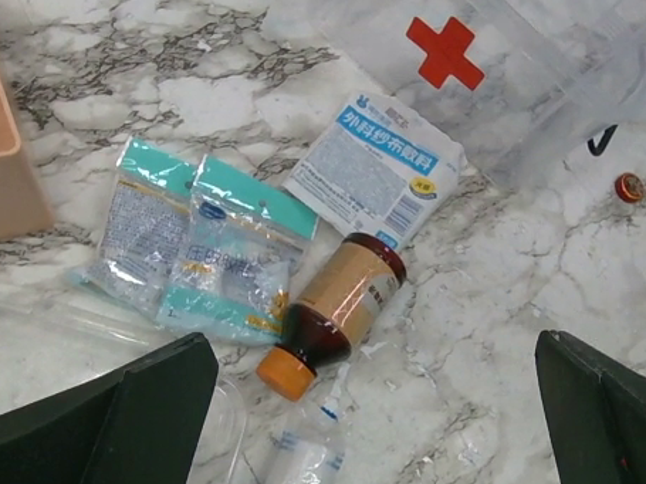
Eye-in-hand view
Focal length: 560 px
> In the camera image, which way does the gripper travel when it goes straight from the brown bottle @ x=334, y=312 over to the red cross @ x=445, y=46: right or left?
right
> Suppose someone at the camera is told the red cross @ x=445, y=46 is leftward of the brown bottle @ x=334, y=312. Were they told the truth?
no
